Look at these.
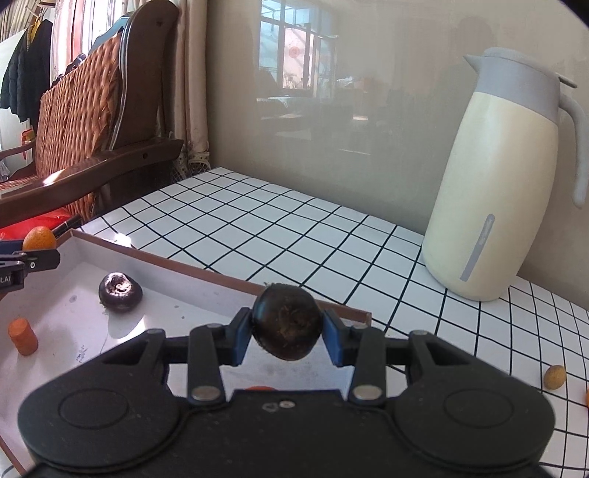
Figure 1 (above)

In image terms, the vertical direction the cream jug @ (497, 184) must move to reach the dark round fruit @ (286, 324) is down.
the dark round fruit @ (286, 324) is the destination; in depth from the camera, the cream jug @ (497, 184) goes closer
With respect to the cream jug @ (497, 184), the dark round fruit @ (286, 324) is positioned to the left in the frame.
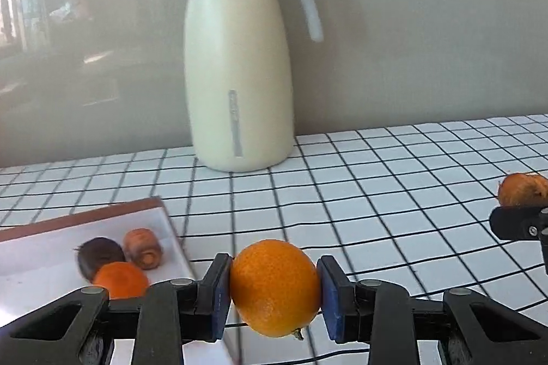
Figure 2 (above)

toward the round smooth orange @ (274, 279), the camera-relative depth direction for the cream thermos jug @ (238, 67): closer
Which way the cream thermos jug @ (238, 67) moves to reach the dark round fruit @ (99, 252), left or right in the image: left.
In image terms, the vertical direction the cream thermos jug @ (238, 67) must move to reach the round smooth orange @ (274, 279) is down.
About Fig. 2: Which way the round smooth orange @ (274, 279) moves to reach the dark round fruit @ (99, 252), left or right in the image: left.
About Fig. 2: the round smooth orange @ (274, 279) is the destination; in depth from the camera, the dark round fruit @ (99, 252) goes closer
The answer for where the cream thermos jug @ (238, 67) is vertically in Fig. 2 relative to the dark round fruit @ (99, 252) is up.
